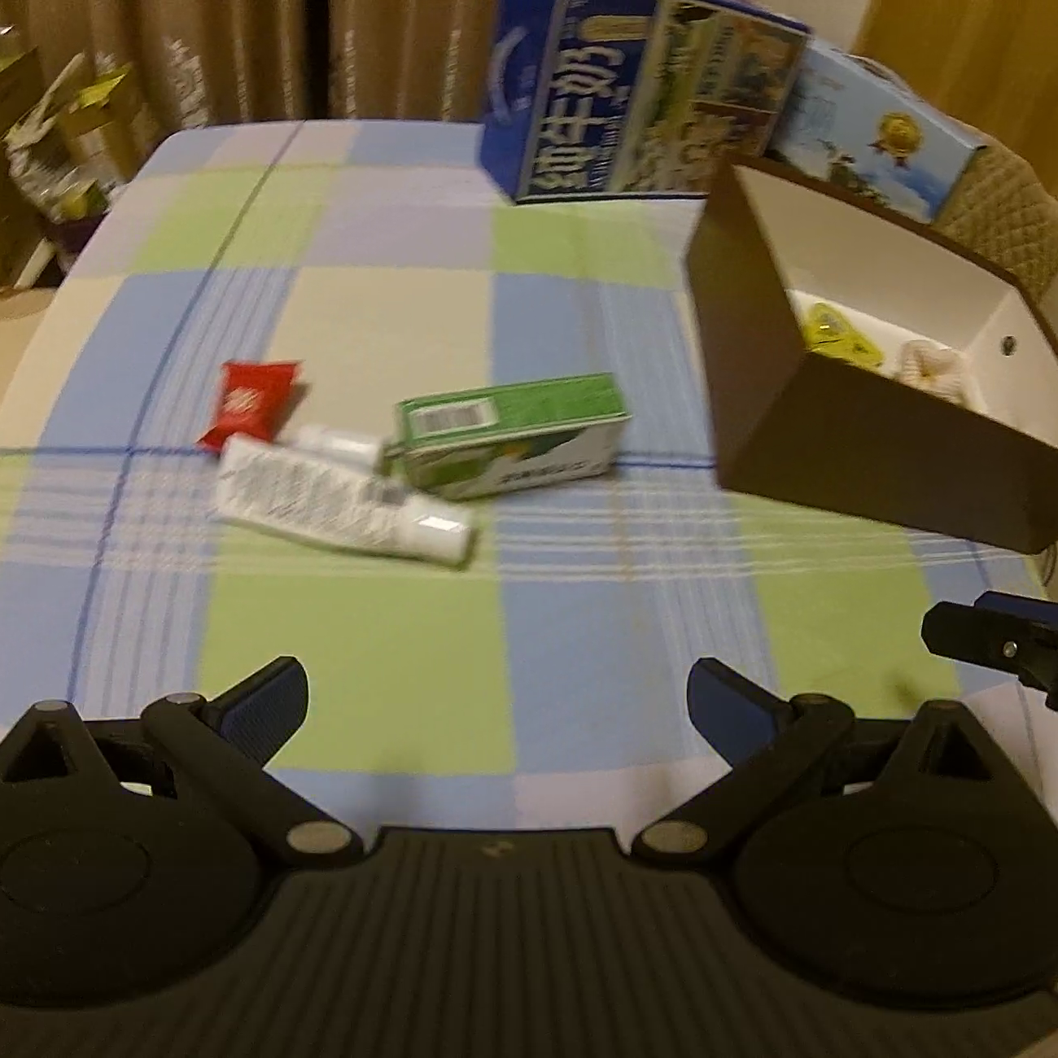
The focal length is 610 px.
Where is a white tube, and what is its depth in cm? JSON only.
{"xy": [279, 490], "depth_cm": 30.5}
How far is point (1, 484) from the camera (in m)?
0.291
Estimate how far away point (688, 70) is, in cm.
40.5
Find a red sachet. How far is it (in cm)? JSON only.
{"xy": [257, 391], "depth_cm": 32.1}
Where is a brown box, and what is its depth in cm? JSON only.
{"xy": [818, 431], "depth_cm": 30.2}
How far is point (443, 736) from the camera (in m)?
0.264
